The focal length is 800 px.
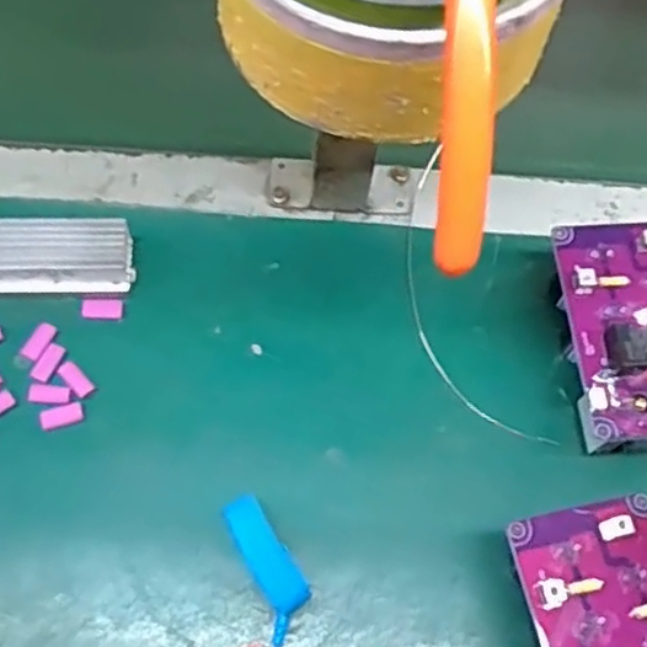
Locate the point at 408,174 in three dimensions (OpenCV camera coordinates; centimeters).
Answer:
(6.1, -10.6, 57.7)

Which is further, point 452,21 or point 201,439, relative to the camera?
point 201,439

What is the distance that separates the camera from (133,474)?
0.480 metres

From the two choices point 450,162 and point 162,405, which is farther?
point 162,405

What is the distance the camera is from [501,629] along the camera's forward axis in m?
0.457

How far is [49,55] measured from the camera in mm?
1458

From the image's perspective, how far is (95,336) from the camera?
1.689 ft

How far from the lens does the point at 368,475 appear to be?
0.493 meters

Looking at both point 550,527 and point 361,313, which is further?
point 361,313

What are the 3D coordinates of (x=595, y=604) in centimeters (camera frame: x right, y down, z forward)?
(14.3, 14.8, 41.4)

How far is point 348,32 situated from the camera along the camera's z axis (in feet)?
0.826

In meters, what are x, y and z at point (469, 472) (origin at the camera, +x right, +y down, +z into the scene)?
(0.090, 0.093, 0.491)

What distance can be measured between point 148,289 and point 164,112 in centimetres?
118.8

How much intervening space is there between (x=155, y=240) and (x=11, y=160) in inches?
4.80

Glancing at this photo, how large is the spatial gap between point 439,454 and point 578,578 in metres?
0.114

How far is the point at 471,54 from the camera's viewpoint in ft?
0.603

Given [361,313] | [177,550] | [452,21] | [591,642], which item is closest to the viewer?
[452,21]

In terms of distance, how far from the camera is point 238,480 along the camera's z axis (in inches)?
19.04

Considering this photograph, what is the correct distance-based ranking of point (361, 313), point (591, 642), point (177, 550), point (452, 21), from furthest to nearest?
1. point (361, 313)
2. point (177, 550)
3. point (591, 642)
4. point (452, 21)

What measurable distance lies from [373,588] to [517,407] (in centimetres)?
14.8

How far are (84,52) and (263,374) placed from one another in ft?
3.730

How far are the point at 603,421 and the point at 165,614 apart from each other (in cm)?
27.4

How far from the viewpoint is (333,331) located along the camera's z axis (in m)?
0.534
